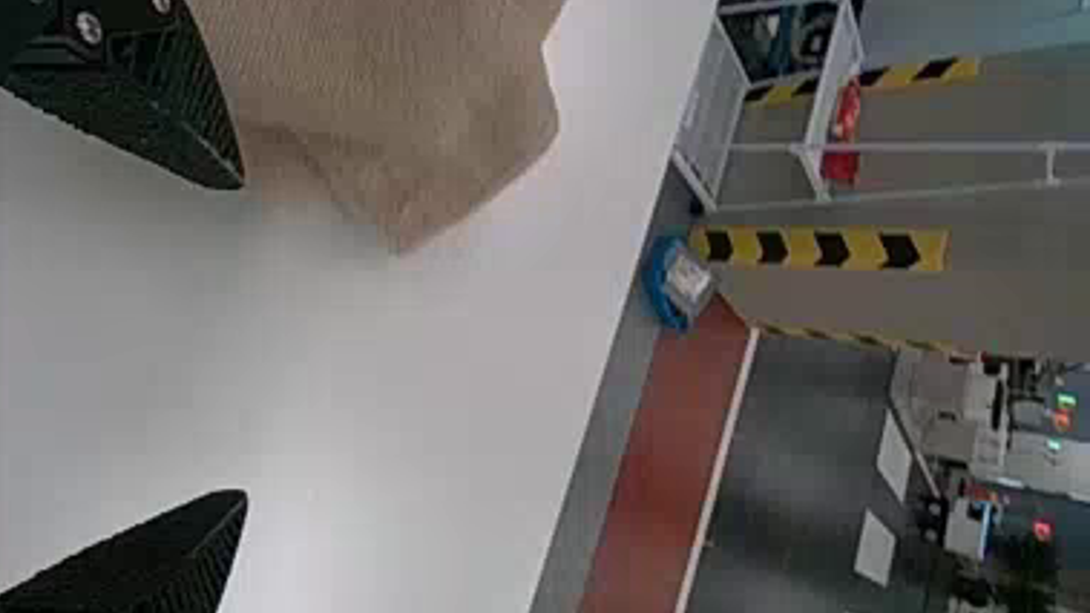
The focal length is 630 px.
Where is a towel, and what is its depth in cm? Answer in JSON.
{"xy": [427, 151], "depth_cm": 29.0}
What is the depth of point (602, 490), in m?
2.117
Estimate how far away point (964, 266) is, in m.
1.800
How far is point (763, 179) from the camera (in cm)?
223.6
